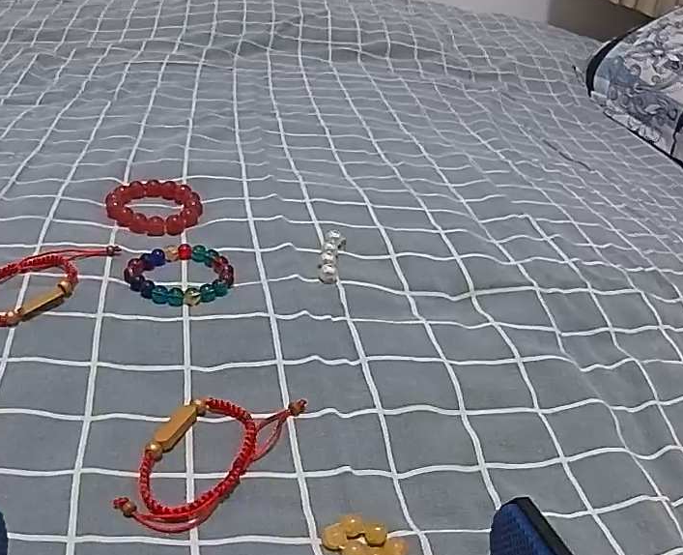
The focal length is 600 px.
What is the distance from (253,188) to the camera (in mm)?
474

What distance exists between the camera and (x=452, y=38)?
3.422 ft

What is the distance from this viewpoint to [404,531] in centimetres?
24.2

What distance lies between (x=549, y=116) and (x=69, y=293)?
2.532ft

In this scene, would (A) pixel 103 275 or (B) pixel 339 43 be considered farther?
(B) pixel 339 43

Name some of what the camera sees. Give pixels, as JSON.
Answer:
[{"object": "red cord bracelet", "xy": [206, 461]}]

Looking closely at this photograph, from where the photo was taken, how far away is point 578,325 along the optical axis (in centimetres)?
39.5

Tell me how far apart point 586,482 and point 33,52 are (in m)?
0.903

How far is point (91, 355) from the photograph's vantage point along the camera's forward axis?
29.2 centimetres

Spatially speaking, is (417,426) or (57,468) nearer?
(57,468)

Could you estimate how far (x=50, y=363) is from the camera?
0.922 ft

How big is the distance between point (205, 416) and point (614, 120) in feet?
3.022

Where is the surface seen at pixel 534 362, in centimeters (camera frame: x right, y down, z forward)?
(12.0, 4.9, 35.2)

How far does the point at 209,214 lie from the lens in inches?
17.15

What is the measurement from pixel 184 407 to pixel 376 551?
0.370 feet

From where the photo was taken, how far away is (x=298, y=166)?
545 mm

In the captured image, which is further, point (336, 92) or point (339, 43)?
point (339, 43)

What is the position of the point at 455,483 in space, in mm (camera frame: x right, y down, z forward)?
(57, 97, 270)
